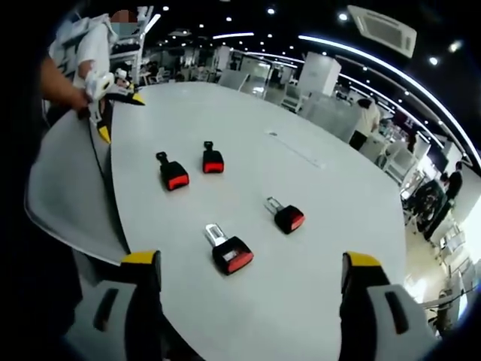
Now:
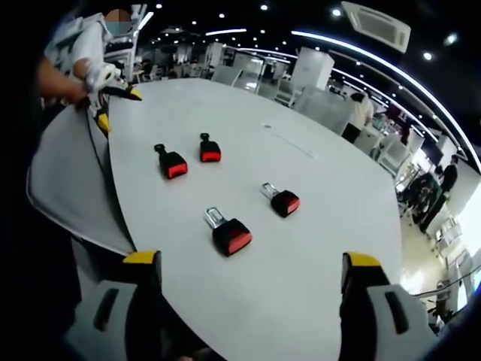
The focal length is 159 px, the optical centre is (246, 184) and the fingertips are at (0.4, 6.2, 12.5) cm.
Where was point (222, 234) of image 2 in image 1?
[222, 252]
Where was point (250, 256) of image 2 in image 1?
[251, 274]
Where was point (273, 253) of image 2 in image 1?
[274, 272]
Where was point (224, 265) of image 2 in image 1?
[223, 283]
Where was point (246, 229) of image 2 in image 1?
[247, 248]
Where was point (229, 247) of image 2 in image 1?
[229, 266]
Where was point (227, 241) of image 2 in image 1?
[227, 260]
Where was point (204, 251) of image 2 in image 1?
[204, 268]
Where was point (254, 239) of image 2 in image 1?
[255, 257]
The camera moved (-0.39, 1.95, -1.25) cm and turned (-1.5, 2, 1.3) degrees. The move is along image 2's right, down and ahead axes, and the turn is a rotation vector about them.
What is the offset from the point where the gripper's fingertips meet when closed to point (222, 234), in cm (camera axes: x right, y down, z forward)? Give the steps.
Same point in image 1: (222, 252)
Lens distortion: too large to triangulate
Estimated depth ≈ 22.5 cm
Right of the camera ≈ -3.5 cm
Down from the camera ≈ 7.4 cm
Offset = (right, down, depth) − fingertips = (-3.5, 7.4, 22.5) − (0.4, 6.2, 12.5) = (-3.9, 1.2, 10.0) cm
Between the fingers? no
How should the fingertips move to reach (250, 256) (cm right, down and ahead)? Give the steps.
Same point in image 1: (251, 274)
Lens distortion: too large to triangulate
Estimated depth ≈ 23.2 cm
Right of the camera ≈ 0.7 cm
Down from the camera ≈ 11.4 cm
Offset = (right, down, depth) − fingertips = (0.7, 11.4, 23.2) − (0.4, 6.2, 12.5) = (0.3, 5.2, 10.7) cm
Between the fingers? no
